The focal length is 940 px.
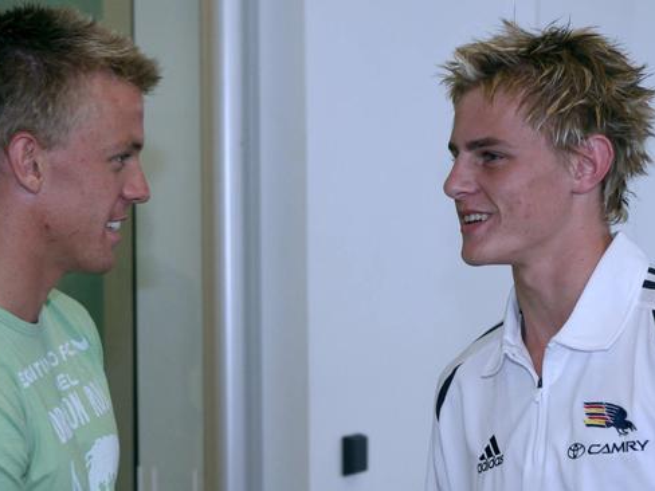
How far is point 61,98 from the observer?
1.30 metres

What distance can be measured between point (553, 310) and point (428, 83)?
104 cm

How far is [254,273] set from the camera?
7.28 ft

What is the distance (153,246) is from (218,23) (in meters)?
0.54

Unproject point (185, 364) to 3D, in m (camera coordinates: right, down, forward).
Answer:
(-0.34, 0.28, 2.23)

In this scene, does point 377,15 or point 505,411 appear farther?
point 377,15

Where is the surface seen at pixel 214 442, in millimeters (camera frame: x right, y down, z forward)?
(-265, 460, 2201)

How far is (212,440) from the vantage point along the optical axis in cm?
220

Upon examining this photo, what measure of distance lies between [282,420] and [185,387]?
245 millimetres

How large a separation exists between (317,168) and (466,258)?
2.23 feet

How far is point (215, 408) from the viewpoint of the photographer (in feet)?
7.20

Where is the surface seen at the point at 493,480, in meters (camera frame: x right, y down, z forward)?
(0.25, 0.35, 1.41)

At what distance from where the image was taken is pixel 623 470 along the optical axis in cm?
126

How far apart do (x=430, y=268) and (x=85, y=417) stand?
4.04ft

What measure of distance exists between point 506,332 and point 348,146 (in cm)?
81

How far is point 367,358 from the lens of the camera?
2.24 metres

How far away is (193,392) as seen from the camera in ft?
7.32

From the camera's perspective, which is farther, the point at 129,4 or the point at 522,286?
the point at 129,4

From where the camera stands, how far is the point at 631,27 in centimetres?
290

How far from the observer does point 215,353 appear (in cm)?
219

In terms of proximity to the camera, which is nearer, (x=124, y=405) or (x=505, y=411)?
(x=505, y=411)
